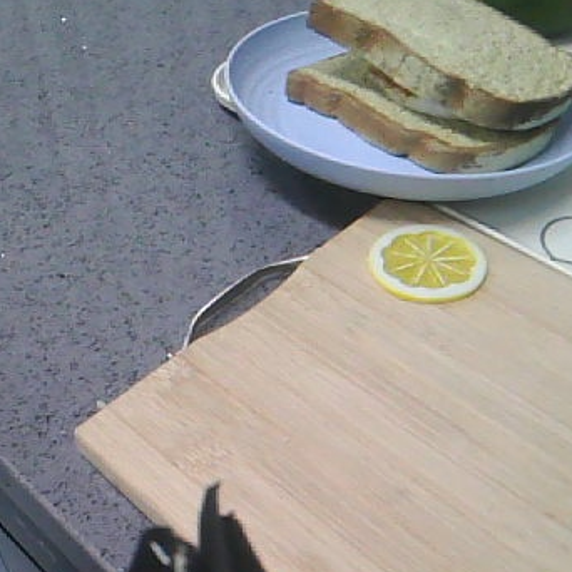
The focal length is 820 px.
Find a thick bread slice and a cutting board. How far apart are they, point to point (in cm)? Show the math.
Thick bread slice: pixel (330, 87), depth ≈ 50.3 cm
Cutting board: pixel (472, 485), depth ≈ 33.9 cm
Gap in the image plane ≈ 21.9 cm
Depth gap = 50.3 - 33.9 = 16.4 cm
Distance = sqrt(gap in the image plane^2 + depth gap^2) = sqrt(21.9^2 + 16.4^2) = 27.4 cm
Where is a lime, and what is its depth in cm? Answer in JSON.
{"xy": [549, 5], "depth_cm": 56.1}
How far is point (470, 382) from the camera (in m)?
0.375
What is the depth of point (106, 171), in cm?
52.7
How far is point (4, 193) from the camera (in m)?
0.518
